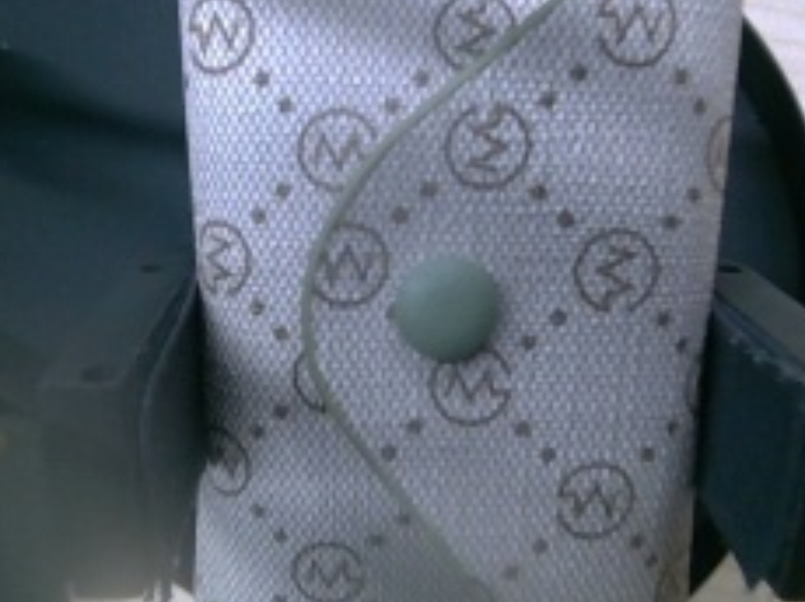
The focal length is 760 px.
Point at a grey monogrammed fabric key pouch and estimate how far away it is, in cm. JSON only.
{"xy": [463, 306], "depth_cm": 7.4}
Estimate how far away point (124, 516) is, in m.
0.07
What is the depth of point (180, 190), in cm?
19.8
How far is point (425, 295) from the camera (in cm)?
7.4
